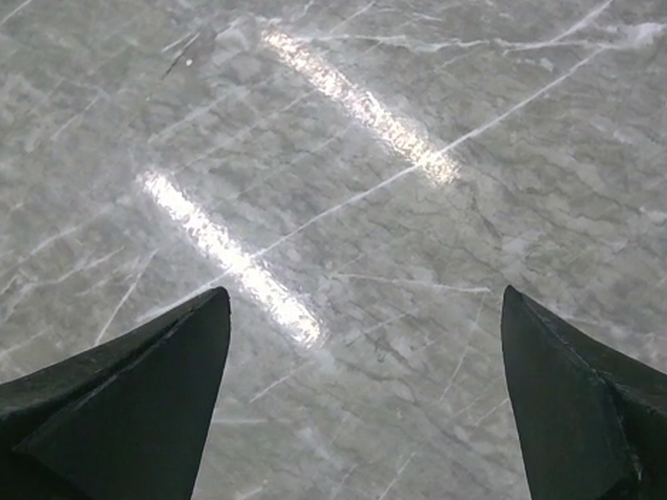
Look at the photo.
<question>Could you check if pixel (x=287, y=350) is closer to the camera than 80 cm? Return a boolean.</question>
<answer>True</answer>
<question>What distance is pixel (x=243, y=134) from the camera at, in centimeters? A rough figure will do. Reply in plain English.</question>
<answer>Measured from the camera, pixel (x=243, y=134) is 36 cm away.</answer>
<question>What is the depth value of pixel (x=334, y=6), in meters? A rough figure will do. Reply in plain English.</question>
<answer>The estimated depth of pixel (x=334, y=6) from the camera is 0.35 m.</answer>
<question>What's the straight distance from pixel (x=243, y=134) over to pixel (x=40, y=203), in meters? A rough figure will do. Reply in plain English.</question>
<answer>Pixel (x=40, y=203) lies at a distance from pixel (x=243, y=134) of about 0.16 m.</answer>
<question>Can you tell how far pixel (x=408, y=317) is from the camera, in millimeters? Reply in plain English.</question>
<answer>From where the picture was taken, pixel (x=408, y=317) is about 323 mm away.</answer>
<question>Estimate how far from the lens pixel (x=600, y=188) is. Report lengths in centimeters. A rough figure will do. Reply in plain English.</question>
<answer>Pixel (x=600, y=188) has a depth from the camera of 30 cm.</answer>
